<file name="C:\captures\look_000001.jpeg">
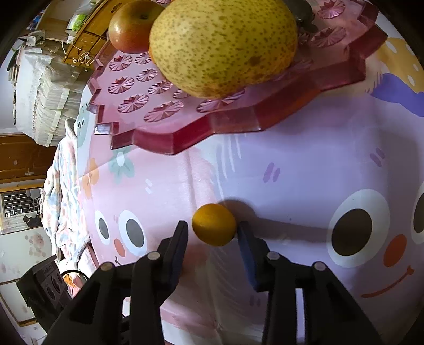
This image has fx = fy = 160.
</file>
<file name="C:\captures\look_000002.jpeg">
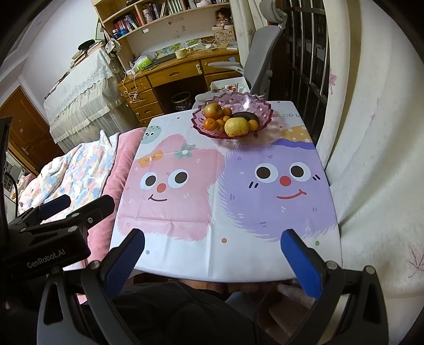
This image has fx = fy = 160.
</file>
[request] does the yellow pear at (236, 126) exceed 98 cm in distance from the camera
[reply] Nope
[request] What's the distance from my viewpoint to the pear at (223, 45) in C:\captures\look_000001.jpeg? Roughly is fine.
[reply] 4 cm
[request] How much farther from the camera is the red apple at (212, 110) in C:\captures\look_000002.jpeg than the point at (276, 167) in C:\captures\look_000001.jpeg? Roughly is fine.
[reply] 40 cm
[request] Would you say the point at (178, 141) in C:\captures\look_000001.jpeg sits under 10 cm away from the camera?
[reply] Yep
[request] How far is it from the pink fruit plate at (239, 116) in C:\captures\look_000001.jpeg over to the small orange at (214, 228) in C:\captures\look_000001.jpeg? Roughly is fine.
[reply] 8 cm
